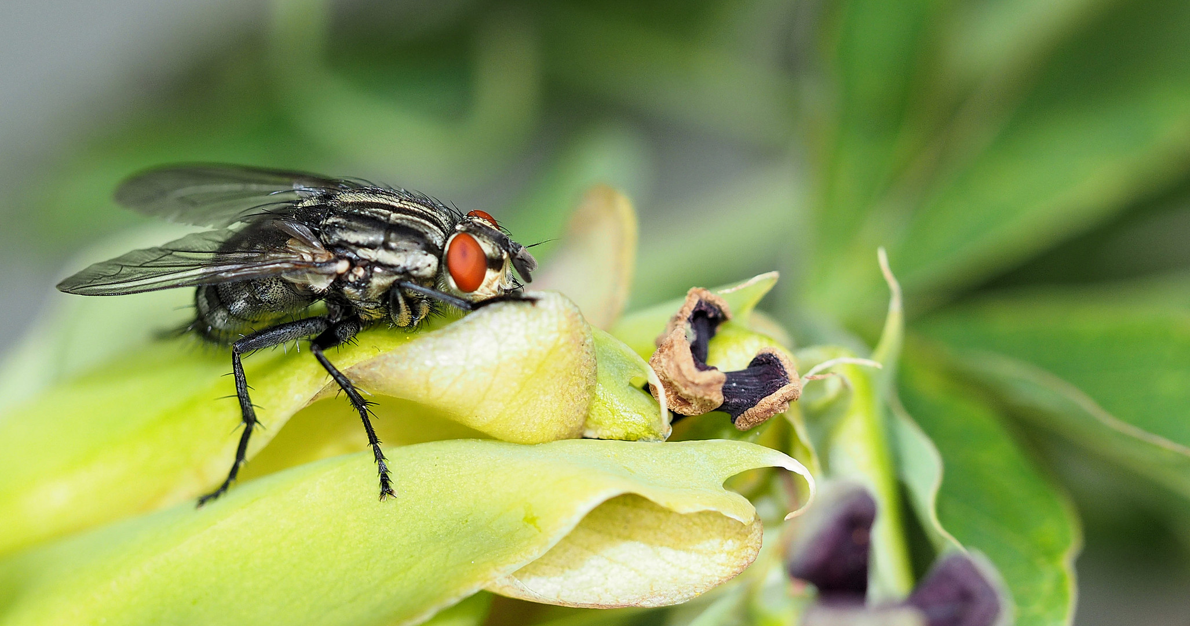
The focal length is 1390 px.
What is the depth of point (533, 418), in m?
0.030
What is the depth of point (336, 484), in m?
0.031
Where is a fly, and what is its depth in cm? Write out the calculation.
Position in the image: (307, 264)
Edges: (61, 282), (529, 275)
Size in pixels = √((529 − 61)² + (282 − 275)²) = 468 px
Actual size ≈ 1.3 cm
Depth = focal length × actual size ÷ size in pixels = 1390 × 1.3 ÷ 468 = 3.9 cm
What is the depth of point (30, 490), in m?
0.035
